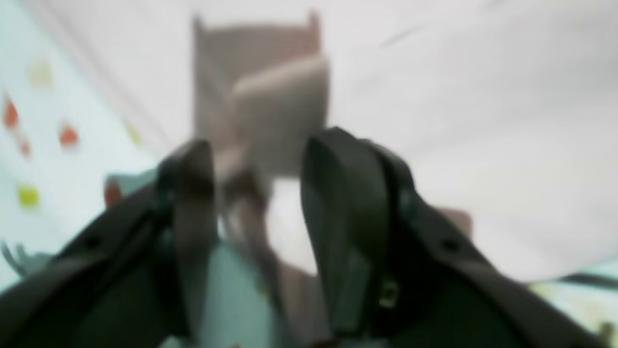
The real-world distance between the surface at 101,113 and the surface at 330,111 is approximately 7.2 centimeters.
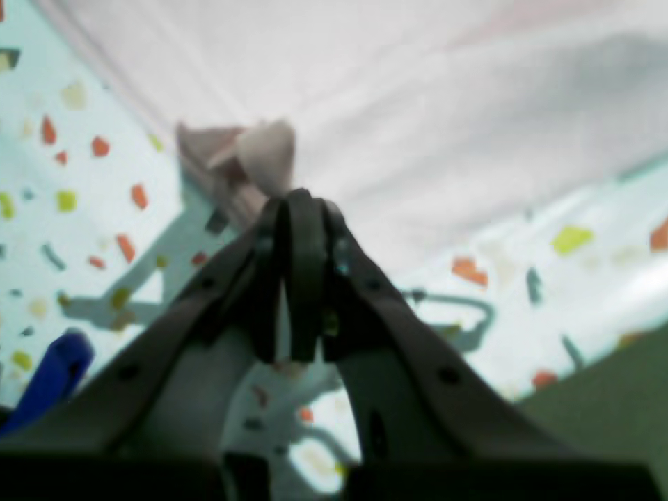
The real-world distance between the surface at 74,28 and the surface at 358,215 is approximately 12.6 centimeters.
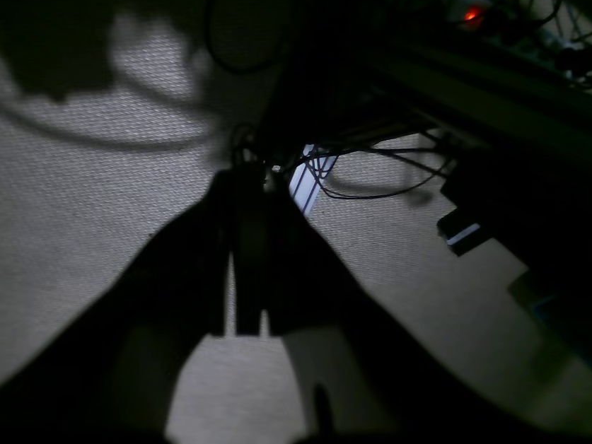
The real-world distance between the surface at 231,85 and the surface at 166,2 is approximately 9.7 centimeters.
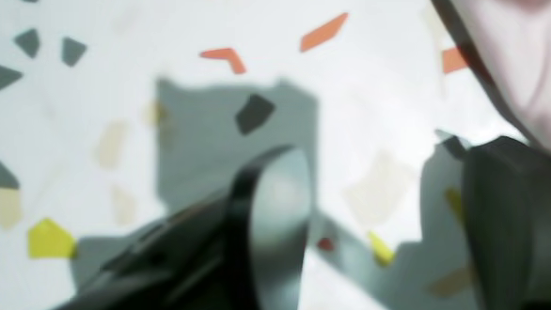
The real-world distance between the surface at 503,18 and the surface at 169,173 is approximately 9.0 centimeters.
